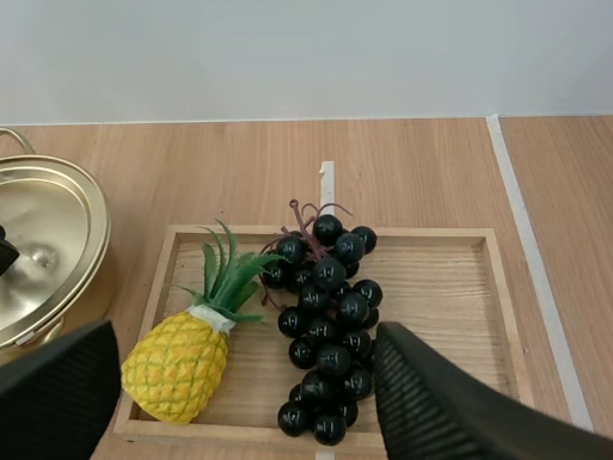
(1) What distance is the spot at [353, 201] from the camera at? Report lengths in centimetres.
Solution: Around 41.3 centimetres.
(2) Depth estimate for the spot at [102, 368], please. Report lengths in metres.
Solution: Around 0.106 metres.
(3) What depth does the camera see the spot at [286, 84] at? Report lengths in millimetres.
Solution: Around 439 millimetres.
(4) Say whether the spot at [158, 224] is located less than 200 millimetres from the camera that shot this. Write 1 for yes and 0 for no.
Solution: 0
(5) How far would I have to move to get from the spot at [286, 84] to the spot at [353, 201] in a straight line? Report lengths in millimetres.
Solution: Around 132 millimetres.
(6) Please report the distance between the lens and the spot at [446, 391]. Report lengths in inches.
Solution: Around 3.2 inches.
